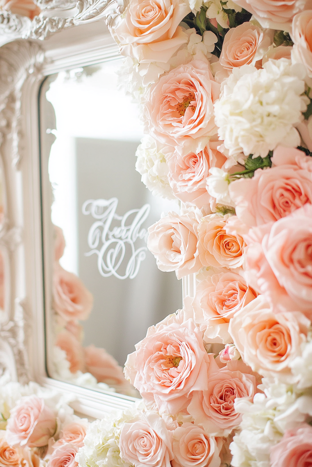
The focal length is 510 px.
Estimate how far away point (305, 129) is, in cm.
54.2
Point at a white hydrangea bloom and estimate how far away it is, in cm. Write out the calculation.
Position in the image: (261, 108)
Opposite edges: (228, 153), (297, 64)
Size in pixels = sqrt((297 - 228)^2 + (153 - 64)^2) = 113 px
True size ≈ 11.5 cm
Depth = focal length * true size / size in pixels = 510 * 11.5 / 113 = 51.9 cm
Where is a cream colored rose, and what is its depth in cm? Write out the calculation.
Position in the image: (219, 243)
Opposite edges: (204, 217), (232, 267)
Size in pixels = sqrt((232 - 204)^2 + (267 - 217)^2) = 57 px
True size ≈ 6.9 cm
Depth = focal length * true size / size in pixels = 510 * 6.9 / 57 = 61.7 cm
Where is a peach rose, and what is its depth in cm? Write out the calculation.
Position in the image: (169, 366)
Opposite edges: (149, 404), (193, 321)
Size in pixels = sqrt((193 - 149)^2 + (404 - 321)^2) = 94 px
True size ≈ 11.6 cm
Depth = focal length * true size / size in pixels = 510 * 11.6 / 94 = 62.9 cm
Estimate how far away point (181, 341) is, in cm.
63.7
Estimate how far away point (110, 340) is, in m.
0.83
